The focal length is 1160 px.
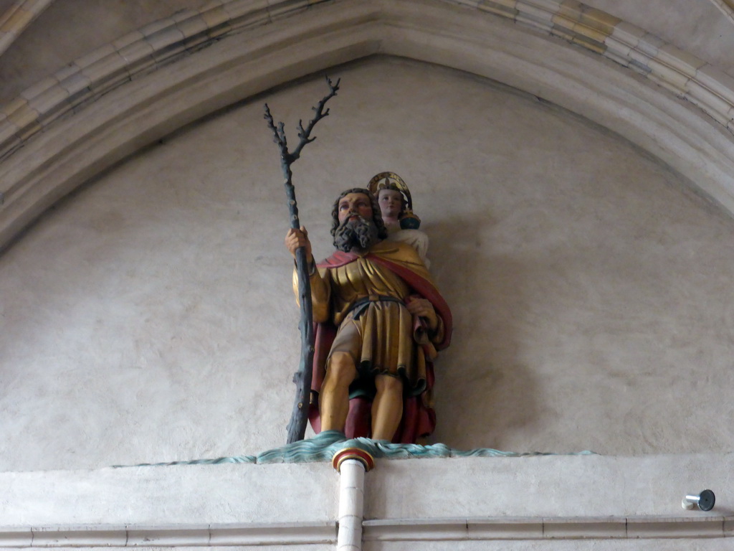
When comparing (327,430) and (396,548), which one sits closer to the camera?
(396,548)

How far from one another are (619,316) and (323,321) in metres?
1.65

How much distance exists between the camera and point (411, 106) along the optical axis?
25.9 feet

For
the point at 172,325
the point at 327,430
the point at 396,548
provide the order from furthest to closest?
1. the point at 172,325
2. the point at 327,430
3. the point at 396,548

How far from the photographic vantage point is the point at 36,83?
753cm

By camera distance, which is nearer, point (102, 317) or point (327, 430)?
point (327, 430)

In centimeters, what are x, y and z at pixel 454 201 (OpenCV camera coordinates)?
(54, -46, 722)

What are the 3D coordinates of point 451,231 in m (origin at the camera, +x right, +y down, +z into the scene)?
(0.51, -0.27, 7.05)

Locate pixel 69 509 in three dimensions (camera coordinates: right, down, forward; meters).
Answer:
(-1.18, 0.92, 4.61)

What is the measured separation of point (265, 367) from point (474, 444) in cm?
125

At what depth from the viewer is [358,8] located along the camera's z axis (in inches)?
317

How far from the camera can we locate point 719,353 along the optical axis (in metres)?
6.17

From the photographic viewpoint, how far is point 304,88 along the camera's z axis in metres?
8.17

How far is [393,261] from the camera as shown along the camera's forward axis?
6.28 meters

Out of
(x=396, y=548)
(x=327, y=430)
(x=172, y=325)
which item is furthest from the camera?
(x=172, y=325)

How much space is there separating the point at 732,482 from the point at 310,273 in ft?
7.94

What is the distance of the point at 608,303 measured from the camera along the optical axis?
6.49 m

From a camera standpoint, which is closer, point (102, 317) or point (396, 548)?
point (396, 548)

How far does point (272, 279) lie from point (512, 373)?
1.59 metres

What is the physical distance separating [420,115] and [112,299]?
2399 mm

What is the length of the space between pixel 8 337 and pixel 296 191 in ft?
6.44

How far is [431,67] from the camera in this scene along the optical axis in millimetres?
8141

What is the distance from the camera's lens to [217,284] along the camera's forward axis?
691cm
